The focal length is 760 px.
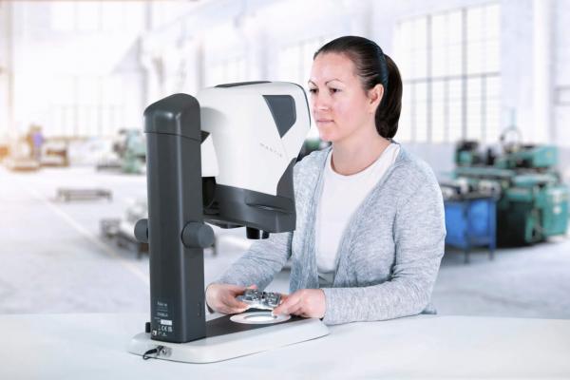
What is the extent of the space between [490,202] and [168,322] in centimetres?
774

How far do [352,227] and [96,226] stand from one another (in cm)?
1008

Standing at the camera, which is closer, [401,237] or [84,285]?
[401,237]

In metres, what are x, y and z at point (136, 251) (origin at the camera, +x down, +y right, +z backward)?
(0.73, -1.76, -9.05)

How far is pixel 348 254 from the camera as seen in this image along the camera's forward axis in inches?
79.0

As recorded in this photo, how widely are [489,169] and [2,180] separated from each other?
15.1 meters

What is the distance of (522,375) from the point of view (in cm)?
142

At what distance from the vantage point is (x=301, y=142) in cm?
163

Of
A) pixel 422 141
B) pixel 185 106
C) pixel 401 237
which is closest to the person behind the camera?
pixel 185 106

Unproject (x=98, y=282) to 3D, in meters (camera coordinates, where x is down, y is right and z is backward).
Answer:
(0.89, -1.78, -7.29)

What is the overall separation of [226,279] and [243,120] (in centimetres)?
64

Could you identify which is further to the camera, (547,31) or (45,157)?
(45,157)

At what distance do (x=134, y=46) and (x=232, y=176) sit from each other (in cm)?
3158

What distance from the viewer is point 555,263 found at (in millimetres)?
8320

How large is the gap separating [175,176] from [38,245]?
8766 mm

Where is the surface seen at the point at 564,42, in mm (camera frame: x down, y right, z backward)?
(-2426, 4595, -12531)

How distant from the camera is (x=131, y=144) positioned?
2327cm

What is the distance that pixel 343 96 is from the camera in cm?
195

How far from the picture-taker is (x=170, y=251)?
149 cm

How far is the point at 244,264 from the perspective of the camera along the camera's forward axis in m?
2.09

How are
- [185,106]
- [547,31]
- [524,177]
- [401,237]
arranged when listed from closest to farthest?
[185,106], [401,237], [524,177], [547,31]

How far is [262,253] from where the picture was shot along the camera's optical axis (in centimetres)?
214

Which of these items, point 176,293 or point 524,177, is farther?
point 524,177
